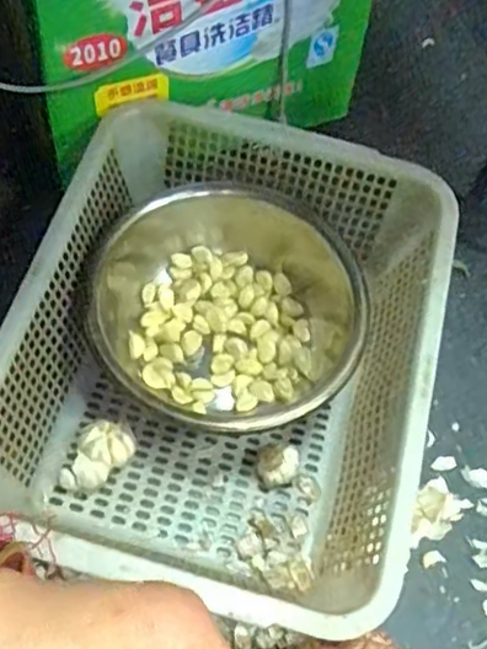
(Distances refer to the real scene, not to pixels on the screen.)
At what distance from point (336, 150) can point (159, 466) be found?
1.225 ft

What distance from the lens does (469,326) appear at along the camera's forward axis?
83.8 centimetres

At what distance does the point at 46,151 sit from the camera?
2.651ft

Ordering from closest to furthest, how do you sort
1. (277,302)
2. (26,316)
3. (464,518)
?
(26,316) → (464,518) → (277,302)

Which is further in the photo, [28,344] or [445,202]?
[445,202]

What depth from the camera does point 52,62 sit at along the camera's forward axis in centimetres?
70.6

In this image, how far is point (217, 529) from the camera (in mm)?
694

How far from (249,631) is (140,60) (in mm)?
564

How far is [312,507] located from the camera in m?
0.707

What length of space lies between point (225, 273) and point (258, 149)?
0.138m

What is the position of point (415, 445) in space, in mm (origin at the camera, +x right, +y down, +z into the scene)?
(145, 103, 617)

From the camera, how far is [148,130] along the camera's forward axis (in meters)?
0.774

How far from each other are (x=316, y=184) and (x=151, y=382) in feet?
0.913

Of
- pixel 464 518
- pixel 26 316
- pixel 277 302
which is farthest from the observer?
pixel 277 302

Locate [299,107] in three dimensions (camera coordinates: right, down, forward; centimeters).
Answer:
(6.7, -26.3, 90.0)

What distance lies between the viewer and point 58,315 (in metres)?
0.693

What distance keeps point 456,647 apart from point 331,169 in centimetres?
48.8

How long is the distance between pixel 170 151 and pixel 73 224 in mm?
162

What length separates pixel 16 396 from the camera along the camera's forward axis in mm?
642

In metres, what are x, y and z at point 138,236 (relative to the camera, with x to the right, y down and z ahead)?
(-0.122, -0.101, 0.838)

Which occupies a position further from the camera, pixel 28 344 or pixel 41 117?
pixel 41 117

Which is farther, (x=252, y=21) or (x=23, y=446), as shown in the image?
(x=252, y=21)

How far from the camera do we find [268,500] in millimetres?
713
